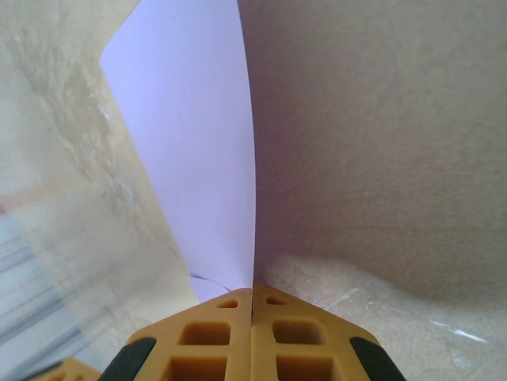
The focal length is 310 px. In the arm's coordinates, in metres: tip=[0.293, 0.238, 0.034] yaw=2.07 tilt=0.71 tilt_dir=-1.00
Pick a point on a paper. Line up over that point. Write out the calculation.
Paper: at (173, 63)
Where the gripper would land: (294, 263)
Offset right in the picture ~ -0.053 m
Offset up in the picture ~ 0.061 m
Picture right, in the arm's axes = (cos(yaw), sin(yaw)) = (cos(2.07), sin(2.07)) = (-0.479, 0.878)
Picture up, in the arm's axes = (-sin(yaw), cos(yaw)) = (-0.878, -0.479)
Move = offset right * picture right + offset up * picture up = -0.053 * (-0.479, 0.878) + 0.061 * (-0.878, -0.479) = (-0.028, -0.076) m
Target = tip + move = (0.293, 0.238) + (-0.028, -0.076) = (0.265, 0.162) m
Length of the move = sqrt((-0.028)**2 + (-0.076)**2) = 0.081 m
Already lined up (within 0.02 m)? 0.081 >= 0.02, so no
